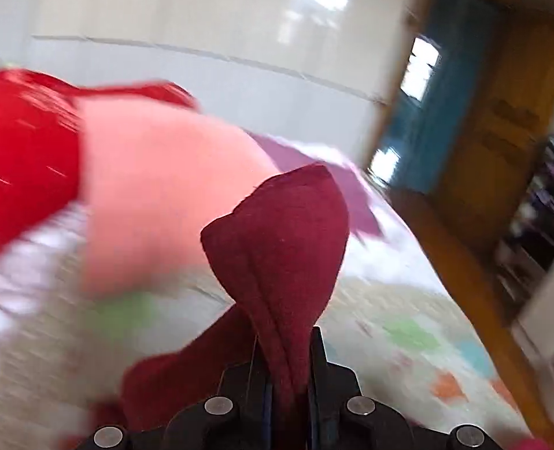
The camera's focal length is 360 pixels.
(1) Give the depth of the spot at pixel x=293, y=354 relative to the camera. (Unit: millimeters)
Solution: Looks like 91 millimeters.
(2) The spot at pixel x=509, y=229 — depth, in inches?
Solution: That's 81.6 inches.
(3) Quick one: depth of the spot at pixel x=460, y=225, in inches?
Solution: That's 102.8 inches.
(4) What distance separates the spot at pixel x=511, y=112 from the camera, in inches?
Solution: About 87.2 inches from the camera.
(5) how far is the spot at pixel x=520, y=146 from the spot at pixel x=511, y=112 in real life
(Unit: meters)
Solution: Somewhere around 0.318 meters.
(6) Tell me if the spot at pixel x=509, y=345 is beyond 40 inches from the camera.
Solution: Yes
